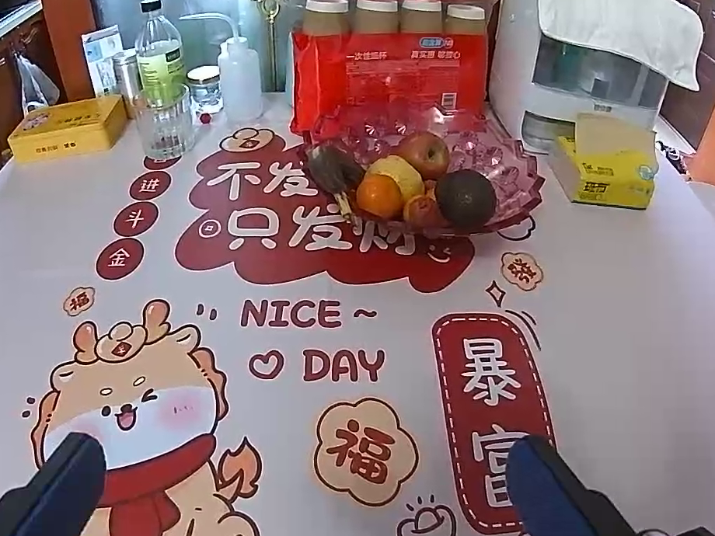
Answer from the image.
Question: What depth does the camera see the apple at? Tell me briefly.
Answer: The camera is separated from the apple by 52.4 centimetres.

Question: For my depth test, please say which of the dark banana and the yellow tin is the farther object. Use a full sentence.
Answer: Measured from the camera, the farther of the dark banana and the yellow tin is the yellow tin.

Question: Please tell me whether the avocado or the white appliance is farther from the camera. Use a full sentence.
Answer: Comparing the avocado with the white appliance, the object at greater depth is the white appliance.

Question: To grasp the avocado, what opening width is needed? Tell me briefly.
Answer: Measured across, the avocado comes to 6.0 centimetres.

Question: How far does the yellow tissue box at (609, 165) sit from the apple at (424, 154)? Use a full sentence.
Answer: A straight line from the apple to the yellow tissue box would be 26.5 centimetres long.

